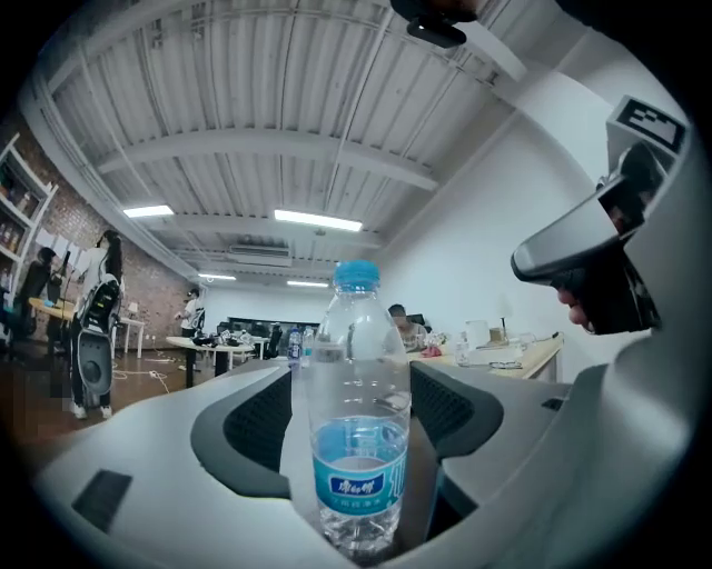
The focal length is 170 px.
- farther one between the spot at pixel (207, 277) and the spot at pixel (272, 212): The spot at pixel (207, 277).
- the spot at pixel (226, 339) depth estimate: 149 cm.
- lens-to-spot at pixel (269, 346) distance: 388 cm.
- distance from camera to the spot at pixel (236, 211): 263 cm.
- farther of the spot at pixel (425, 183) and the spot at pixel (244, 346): The spot at pixel (425, 183).
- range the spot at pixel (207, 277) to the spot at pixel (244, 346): 396 cm.
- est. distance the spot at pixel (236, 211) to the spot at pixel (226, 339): 240 cm.
